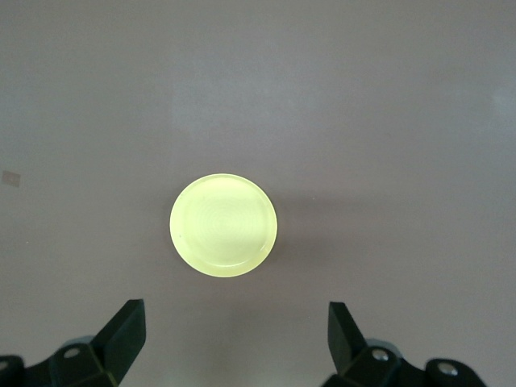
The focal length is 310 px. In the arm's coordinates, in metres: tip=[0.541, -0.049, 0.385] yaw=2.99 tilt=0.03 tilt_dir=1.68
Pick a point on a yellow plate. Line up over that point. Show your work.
Yellow plate: at (222, 217)
Going straight down, the gripper lands at: (250, 197)
Gap right in the image: about -0.048 m
Gap up in the image: about -0.034 m
Image right, in the arm's axes = (cos(yaw), sin(yaw)) = (cos(2.99), sin(2.99)) = (-0.989, 0.151)
Image up, in the arm's axes = (-sin(yaw), cos(yaw)) = (-0.151, -0.989)
Move = gap right * image right + gap up * image up = -0.048 * (-0.989, 0.151) + (-0.034) * (-0.151, -0.989) = (0.053, 0.026) m
Goal = tip + move = (0.541, -0.049) + (0.053, 0.026) = (0.594, -0.023) m
Distance to move = sqrt(0.053^2 + 0.026^2) = 0.059 m
Lined up before the move (within 0.02 m)? 0.059 >= 0.02, so no
